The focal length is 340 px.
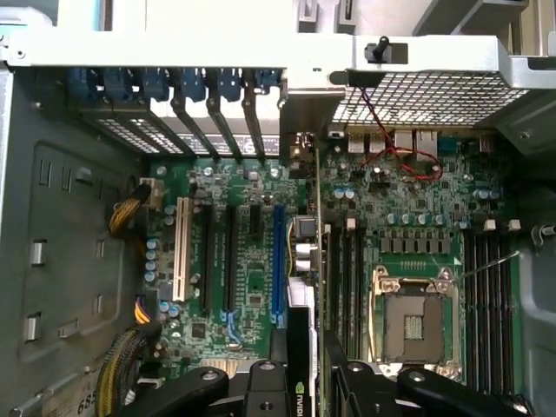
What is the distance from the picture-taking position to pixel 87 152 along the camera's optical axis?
0.220 meters

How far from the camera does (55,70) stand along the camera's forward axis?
0.602ft

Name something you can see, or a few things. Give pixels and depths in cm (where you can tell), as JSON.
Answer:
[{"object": "open CPU socket", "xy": [417, 327], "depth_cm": 28.7}, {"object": "silver end bracket", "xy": [308, 122]}, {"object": "gpu", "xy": [301, 343], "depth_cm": 11.8}]

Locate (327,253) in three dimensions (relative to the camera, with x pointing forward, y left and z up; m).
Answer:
(0.292, -0.042, -0.035)

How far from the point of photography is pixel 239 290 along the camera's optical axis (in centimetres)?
29.3

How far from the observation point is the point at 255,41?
0.505ft

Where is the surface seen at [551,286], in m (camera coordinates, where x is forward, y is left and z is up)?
(0.261, -0.211, -0.057)

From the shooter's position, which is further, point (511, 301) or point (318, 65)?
point (511, 301)

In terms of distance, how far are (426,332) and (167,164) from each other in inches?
10.45

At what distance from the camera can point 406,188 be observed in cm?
29.8

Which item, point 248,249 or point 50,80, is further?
point 248,249

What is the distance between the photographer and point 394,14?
0.327 meters

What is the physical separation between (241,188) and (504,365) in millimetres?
267

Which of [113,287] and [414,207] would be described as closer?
[113,287]

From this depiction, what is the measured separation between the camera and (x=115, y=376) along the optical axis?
0.685ft

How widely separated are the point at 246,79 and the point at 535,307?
0.942ft

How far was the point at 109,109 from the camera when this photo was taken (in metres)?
0.195

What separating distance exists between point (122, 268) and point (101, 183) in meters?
0.072
